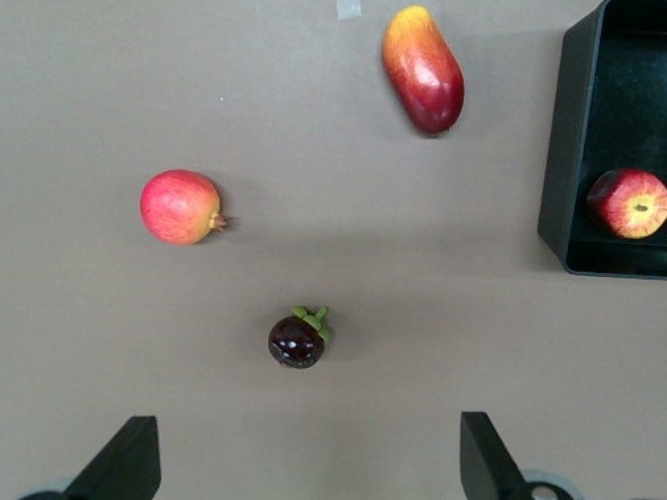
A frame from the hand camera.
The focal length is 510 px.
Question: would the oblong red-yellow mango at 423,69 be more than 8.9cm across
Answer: No

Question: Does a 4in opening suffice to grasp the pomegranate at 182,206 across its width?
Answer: Yes

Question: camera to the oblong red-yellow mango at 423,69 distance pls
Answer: About 47cm

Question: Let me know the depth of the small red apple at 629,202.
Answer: About 49cm

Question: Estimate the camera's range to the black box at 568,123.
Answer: About 48cm

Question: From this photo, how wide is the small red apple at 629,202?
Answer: About 7cm

